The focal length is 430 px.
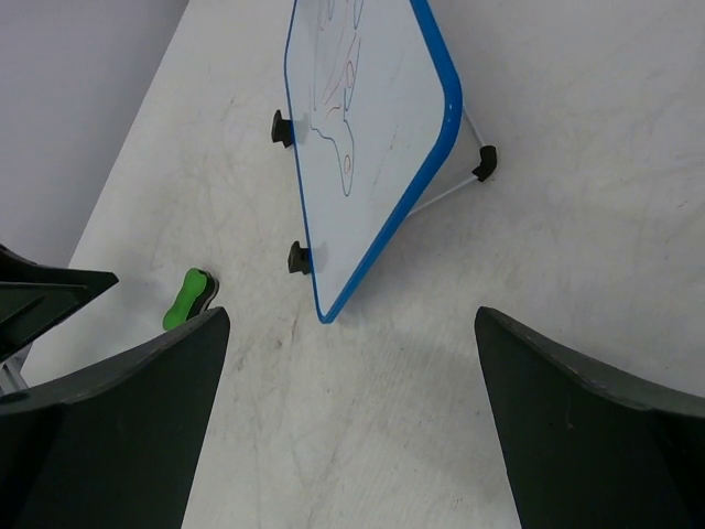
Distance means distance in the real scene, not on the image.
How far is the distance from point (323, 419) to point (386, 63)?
0.811ft

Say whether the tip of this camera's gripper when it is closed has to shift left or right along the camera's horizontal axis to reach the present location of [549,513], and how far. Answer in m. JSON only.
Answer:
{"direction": "right", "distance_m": 0.046}

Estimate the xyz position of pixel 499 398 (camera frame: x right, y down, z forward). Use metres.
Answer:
(0.044, 0.039, 0.130)

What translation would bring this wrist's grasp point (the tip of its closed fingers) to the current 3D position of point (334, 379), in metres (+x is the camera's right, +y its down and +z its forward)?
(-0.014, 0.067, 0.182)

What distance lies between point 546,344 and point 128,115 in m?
0.82

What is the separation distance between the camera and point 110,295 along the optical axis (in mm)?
572

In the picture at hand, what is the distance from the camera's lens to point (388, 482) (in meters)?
0.28

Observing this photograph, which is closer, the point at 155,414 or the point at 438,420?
the point at 155,414

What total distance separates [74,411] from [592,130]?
30.6 centimetres

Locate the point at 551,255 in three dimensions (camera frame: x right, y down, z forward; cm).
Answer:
(12.3, -0.9, 26.6)

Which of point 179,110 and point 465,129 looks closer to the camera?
point 465,129

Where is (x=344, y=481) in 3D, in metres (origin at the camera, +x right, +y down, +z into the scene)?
(-0.007, 0.149, 0.302)

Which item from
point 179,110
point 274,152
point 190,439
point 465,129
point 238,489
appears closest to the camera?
point 190,439

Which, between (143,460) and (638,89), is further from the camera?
(638,89)

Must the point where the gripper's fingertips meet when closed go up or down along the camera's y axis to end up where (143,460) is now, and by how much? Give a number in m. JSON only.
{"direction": "down", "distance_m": 0.024}

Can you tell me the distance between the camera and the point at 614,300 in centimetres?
24.0

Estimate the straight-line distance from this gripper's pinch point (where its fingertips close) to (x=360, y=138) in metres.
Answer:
0.13

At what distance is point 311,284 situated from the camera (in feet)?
1.23

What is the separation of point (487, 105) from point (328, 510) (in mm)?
318

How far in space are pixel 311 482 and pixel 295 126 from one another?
12.03 inches

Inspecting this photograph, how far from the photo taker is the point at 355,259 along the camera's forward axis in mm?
252

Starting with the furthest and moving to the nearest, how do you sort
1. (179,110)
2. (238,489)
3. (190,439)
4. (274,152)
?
(179,110) → (274,152) → (238,489) → (190,439)

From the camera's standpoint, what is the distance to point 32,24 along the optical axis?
615 millimetres

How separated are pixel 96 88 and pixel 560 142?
72.1cm

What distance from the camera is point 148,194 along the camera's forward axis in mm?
594

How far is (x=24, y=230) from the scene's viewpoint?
669 mm

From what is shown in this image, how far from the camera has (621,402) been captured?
73 mm
